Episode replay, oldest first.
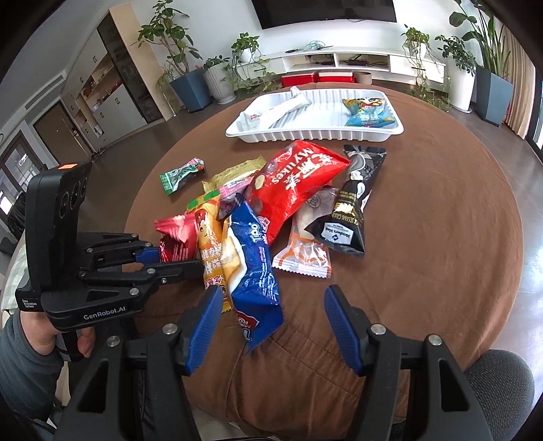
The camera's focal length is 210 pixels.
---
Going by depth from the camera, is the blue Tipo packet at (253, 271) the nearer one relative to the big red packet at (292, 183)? Yes
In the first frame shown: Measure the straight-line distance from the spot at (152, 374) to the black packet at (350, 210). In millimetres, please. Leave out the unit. 160
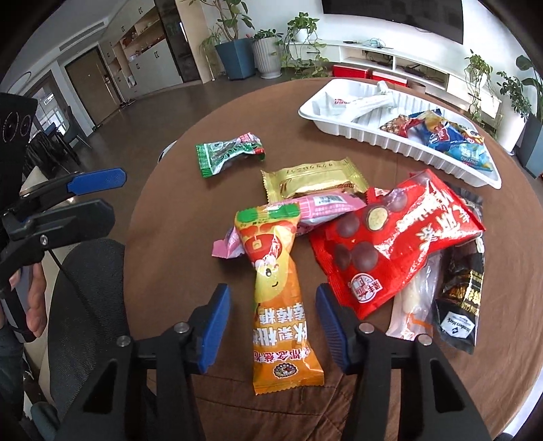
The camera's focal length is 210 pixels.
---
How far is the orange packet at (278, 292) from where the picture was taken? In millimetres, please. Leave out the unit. 105
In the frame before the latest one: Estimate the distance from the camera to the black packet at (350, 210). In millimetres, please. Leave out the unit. 155
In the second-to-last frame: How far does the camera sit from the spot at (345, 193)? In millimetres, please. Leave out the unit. 163
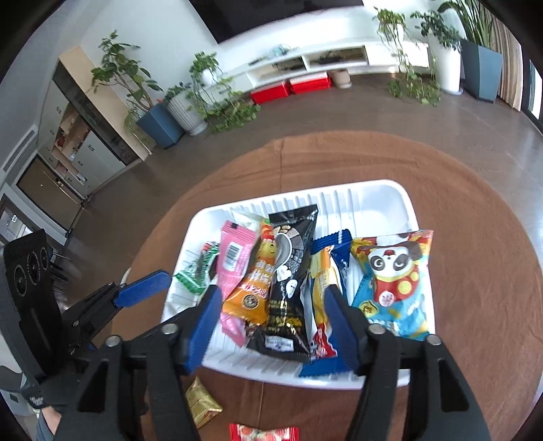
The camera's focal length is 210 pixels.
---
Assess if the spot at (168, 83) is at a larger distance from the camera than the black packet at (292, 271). Yes
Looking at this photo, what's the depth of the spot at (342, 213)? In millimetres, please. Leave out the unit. 227
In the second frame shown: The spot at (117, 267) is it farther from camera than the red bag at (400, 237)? Yes
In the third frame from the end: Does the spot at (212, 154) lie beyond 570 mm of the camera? No
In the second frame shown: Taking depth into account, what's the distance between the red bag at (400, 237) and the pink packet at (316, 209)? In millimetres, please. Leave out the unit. 56
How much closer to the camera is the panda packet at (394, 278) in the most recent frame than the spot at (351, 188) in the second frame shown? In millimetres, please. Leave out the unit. 30
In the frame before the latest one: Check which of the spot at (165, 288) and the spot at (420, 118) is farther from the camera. spot at (420, 118)
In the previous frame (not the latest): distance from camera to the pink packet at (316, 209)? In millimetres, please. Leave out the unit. 130
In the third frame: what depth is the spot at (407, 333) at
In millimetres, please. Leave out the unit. 116
